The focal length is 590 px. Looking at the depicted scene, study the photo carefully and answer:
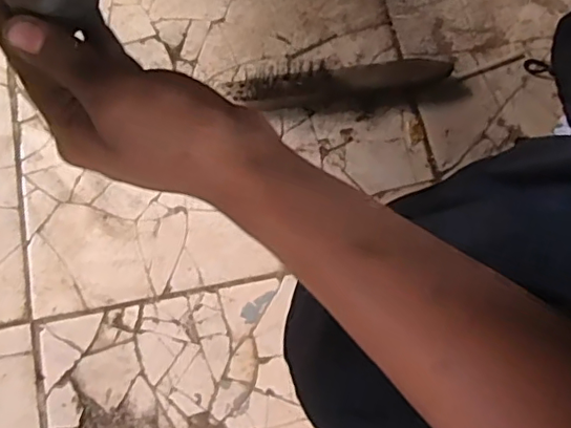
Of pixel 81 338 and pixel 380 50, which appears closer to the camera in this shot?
pixel 81 338

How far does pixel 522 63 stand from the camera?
1.997ft

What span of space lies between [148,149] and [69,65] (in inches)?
1.95

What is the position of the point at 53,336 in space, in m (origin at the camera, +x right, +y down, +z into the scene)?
(-0.211, 0.111, 0.534)

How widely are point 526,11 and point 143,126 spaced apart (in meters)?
0.53

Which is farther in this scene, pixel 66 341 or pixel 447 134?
pixel 447 134

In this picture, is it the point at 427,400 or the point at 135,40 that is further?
the point at 135,40

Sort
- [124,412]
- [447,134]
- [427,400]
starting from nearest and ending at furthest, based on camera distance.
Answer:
[427,400] → [124,412] → [447,134]

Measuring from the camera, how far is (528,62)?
0.61 meters

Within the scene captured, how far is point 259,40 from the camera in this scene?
0.63 m

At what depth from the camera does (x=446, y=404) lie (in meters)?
0.28

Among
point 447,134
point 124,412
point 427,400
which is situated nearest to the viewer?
point 427,400

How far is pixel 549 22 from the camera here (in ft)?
2.05

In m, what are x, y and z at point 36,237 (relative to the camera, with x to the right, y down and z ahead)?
(-0.239, 0.023, 0.562)

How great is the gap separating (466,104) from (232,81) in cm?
23.8

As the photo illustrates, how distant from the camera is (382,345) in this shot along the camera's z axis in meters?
0.28

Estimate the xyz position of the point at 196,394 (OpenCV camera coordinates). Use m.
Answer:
(-0.079, 0.161, 0.523)

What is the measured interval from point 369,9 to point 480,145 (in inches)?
7.44

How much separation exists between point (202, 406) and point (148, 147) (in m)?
0.33

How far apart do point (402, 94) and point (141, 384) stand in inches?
14.82

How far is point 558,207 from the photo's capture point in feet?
1.34

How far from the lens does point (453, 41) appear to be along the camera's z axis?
0.62 m

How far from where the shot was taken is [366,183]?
58.1cm
